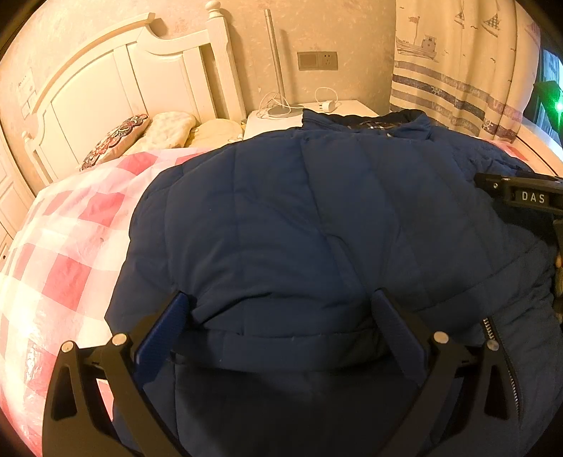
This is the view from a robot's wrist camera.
the surface at (123,118) z-depth - 30.1 inches
deeper object, the surface at (168,76) vs the surface at (367,289) - the surface at (168,76)
sensor-to-surface at (386,281) distance - 4.1 inches
the surface at (271,287) depth from viewpoint - 4.0 inches
the surface at (327,261) z distance from camera - 4.4 inches
